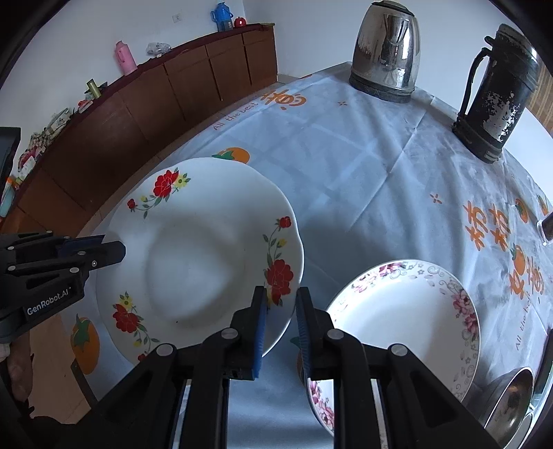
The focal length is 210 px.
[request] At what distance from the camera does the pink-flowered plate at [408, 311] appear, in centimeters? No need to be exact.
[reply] 17 cm.
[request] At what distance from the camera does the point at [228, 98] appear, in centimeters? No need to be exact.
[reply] 171 cm.
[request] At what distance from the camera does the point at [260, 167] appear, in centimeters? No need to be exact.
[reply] 26 cm.
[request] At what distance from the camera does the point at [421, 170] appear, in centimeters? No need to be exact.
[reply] 25 cm.
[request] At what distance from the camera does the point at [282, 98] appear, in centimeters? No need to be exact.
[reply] 35 cm.
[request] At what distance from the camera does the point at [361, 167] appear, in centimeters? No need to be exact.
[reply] 25 cm.
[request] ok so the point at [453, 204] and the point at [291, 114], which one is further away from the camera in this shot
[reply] The point at [291, 114].
